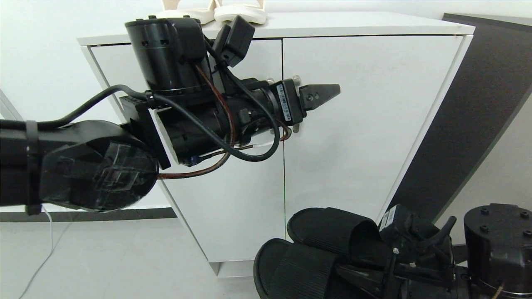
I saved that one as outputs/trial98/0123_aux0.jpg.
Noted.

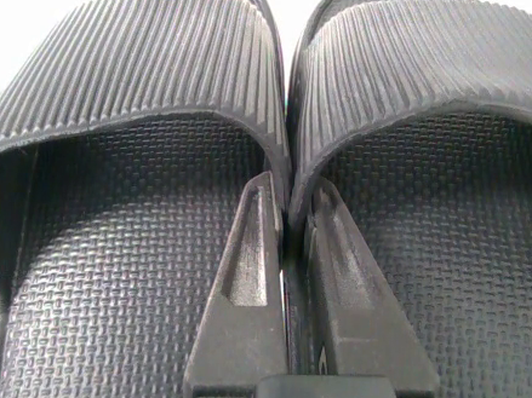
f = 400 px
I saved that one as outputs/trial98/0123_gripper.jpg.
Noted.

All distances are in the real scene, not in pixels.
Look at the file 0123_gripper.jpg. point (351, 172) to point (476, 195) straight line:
0.049 m
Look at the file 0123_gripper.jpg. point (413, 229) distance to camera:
0.147 m
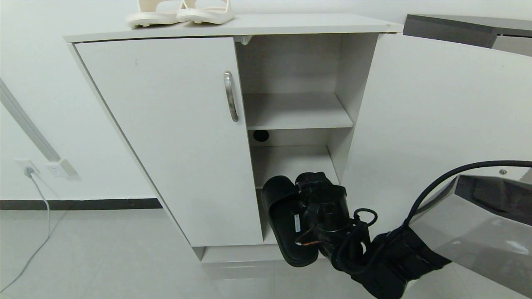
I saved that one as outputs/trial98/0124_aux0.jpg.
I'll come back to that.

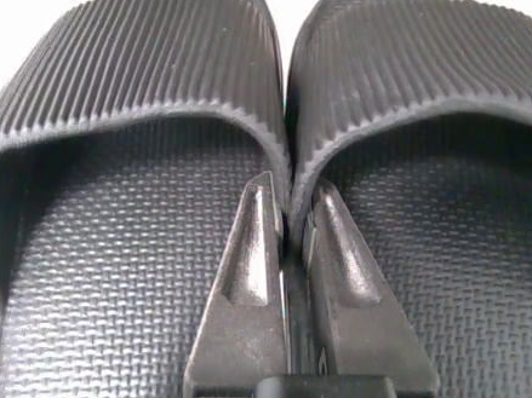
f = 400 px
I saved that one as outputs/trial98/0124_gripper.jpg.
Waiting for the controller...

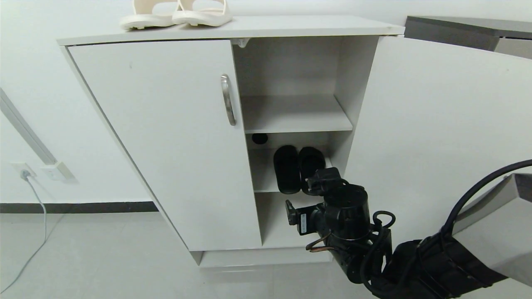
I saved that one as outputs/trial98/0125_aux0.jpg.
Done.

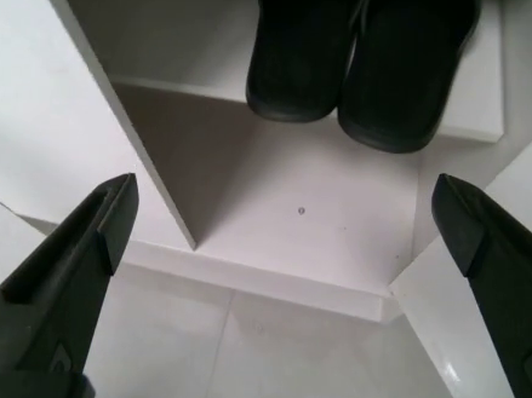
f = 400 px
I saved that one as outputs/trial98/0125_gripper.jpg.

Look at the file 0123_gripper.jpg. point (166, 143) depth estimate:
0.154 m
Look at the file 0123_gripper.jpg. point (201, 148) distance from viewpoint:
0.153 m
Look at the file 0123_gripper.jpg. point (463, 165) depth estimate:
0.158 m
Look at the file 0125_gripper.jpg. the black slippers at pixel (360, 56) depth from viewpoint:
0.235 m
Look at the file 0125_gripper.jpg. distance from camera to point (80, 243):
0.090 m
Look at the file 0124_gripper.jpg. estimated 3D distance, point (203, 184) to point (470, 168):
0.091 m
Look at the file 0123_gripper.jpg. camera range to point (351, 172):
0.154 m
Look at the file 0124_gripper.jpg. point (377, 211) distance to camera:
0.129 m
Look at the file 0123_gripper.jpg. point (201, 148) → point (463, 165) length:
0.103 m
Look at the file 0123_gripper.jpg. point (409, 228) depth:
0.147 m
